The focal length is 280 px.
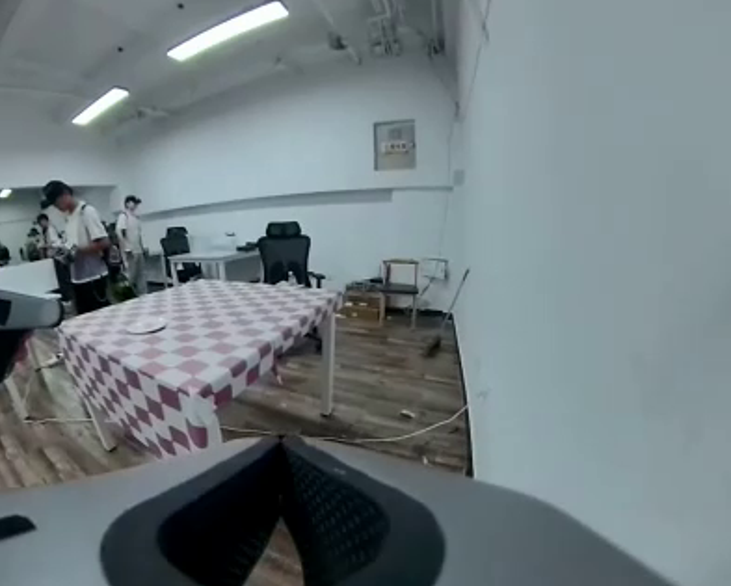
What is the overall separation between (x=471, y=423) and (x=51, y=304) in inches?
66.64

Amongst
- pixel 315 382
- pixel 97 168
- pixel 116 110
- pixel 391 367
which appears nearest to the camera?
pixel 315 382

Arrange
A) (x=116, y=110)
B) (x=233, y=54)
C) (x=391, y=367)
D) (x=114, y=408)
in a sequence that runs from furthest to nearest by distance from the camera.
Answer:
(x=116, y=110), (x=233, y=54), (x=391, y=367), (x=114, y=408)

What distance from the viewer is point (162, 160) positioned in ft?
11.373

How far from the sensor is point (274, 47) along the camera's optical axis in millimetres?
2426

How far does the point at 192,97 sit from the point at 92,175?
7.246ft

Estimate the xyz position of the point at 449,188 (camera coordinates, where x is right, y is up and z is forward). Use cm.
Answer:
(92.0, 109.5, 299.6)

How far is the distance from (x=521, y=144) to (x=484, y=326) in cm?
93.2

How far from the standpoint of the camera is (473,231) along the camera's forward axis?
86.31 inches

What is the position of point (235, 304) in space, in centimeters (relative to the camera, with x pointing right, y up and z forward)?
(-57.1, -4.9, 115.0)

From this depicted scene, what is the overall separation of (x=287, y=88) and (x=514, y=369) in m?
3.673

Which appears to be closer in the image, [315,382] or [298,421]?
[298,421]

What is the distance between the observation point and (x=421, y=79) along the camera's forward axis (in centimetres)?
271.9

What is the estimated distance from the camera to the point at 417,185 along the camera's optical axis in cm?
304.2

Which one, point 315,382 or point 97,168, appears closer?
point 315,382

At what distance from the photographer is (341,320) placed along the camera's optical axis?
3.109 metres

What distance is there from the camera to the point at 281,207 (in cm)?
341.4

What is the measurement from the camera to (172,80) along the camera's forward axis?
2.560 meters

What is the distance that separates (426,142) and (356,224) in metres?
1.190

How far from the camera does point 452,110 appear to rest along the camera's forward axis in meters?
2.756

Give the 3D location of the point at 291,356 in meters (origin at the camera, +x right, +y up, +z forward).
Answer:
(-0.601, -0.530, 2.237)

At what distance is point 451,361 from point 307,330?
160.7 centimetres

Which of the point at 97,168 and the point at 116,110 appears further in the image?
the point at 97,168
